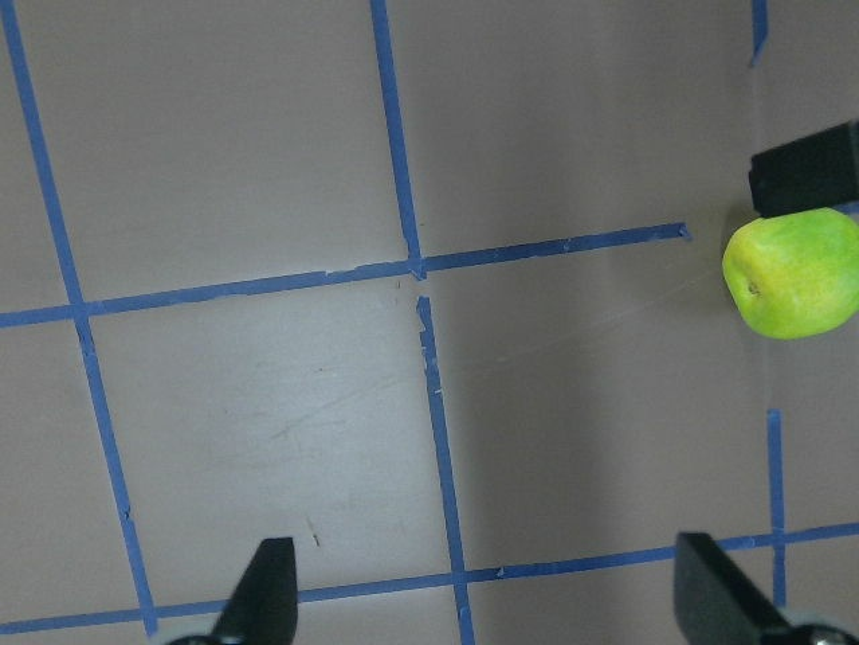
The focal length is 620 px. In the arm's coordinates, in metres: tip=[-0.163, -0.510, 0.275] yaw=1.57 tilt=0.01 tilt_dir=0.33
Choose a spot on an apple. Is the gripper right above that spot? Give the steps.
Apple: at (788, 265)
Where the gripper would land: (451, 355)
Error right in the picture ≈ 0.199 m
Error up in the picture ≈ 0.061 m
Picture right, in the arm's axes = (cos(yaw), sin(yaw)) = (cos(1.57), sin(1.57)) = (0.001, 1.000)
Picture up, in the arm's axes = (-sin(yaw), cos(yaw)) = (-1.000, 0.001)
Move = error right × picture right + error up × picture up = 0.199 × (0.001, 1.000) + 0.061 × (-1.000, 0.001) = (-0.061, 0.199) m
Goal = tip + move = (-0.163, -0.510) + (-0.061, 0.199) = (-0.224, -0.311) m
Distance to move = √((-0.061)² + 0.199²) = 0.208 m
Lined up (within 0.02 m)? 0.208 ≥ 0.02, so no
